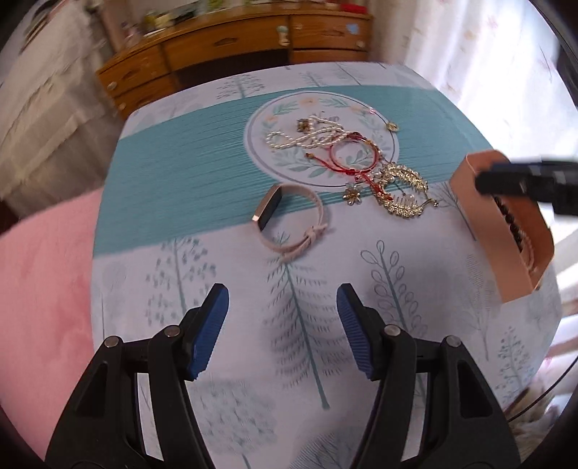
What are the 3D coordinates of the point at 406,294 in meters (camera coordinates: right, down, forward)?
(0.109, 0.060, 0.170)

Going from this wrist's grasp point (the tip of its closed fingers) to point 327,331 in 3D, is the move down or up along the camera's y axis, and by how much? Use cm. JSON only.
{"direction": "down", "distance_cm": 5.0}

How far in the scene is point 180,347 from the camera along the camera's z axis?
68 mm

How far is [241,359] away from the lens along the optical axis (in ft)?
0.51

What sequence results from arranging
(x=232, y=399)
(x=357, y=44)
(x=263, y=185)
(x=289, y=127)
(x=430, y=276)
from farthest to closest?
(x=357, y=44)
(x=289, y=127)
(x=263, y=185)
(x=430, y=276)
(x=232, y=399)

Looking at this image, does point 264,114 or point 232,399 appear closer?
point 232,399

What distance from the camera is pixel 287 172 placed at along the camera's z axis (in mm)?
236

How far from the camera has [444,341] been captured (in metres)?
0.06

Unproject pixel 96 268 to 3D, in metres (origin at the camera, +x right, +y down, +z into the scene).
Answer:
(-0.229, 0.051, 0.196)

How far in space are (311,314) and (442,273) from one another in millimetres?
136

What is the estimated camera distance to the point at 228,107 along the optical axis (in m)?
0.30

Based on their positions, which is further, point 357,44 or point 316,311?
point 357,44

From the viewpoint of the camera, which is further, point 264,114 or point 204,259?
point 264,114

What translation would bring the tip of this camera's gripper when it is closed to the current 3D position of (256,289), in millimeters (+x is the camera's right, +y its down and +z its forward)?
(-23, 18, 52)

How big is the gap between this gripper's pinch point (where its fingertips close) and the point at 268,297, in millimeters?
55

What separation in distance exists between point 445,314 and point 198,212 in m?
0.27

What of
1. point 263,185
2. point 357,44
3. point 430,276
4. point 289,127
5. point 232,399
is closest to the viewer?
point 232,399

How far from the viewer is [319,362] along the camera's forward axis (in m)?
0.15

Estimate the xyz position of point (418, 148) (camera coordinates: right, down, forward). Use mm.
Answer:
(183, -107, 247)

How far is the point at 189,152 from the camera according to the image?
10.35 inches

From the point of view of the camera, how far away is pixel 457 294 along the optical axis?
0.16 m

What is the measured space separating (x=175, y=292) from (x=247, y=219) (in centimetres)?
9.9

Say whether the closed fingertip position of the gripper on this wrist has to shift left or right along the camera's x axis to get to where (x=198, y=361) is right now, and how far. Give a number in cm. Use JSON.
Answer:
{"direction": "left", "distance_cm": 3.2}

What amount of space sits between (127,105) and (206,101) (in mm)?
798

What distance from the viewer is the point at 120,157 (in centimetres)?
27.9

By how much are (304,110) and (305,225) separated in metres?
0.18

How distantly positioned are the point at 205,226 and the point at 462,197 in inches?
11.60
